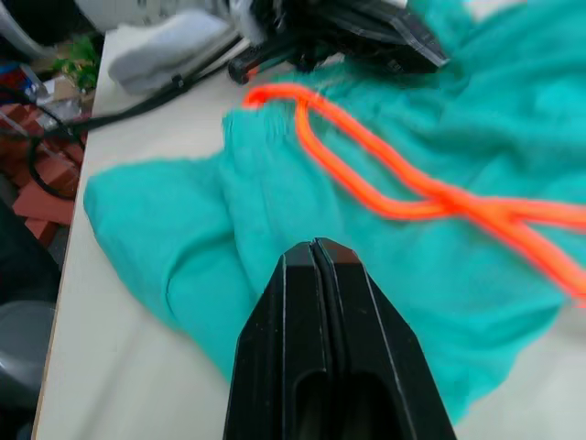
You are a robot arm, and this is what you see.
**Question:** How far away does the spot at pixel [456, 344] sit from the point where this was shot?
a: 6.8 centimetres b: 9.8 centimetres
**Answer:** b: 9.8 centimetres

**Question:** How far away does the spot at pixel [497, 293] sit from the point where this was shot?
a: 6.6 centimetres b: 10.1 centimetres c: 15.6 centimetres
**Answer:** b: 10.1 centimetres

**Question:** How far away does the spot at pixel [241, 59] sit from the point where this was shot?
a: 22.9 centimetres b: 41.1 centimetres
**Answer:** a: 22.9 centimetres

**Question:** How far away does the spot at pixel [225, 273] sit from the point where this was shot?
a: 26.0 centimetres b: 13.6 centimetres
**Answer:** b: 13.6 centimetres

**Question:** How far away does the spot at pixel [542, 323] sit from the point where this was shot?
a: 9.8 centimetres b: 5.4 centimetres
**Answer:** a: 9.8 centimetres

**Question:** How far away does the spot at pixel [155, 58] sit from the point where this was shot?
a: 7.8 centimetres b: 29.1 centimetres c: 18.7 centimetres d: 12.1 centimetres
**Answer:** b: 29.1 centimetres

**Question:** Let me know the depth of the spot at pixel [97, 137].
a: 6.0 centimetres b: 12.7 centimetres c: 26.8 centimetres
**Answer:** c: 26.8 centimetres

